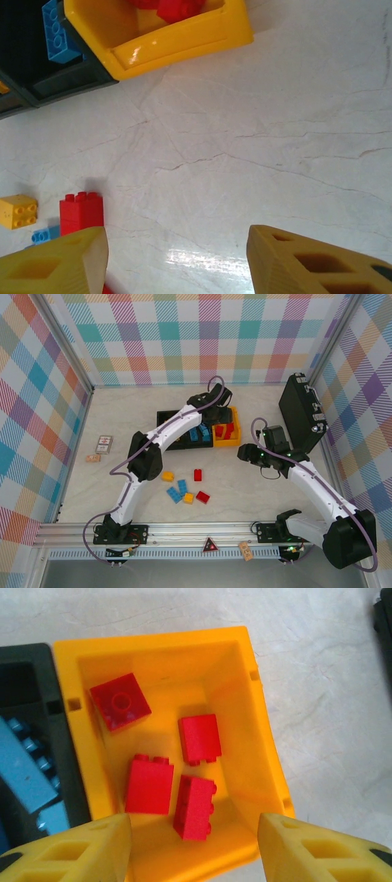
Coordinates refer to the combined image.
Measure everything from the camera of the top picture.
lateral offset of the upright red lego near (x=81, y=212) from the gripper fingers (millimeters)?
Left: 91 mm
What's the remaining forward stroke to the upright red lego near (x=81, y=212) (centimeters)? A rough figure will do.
13 cm
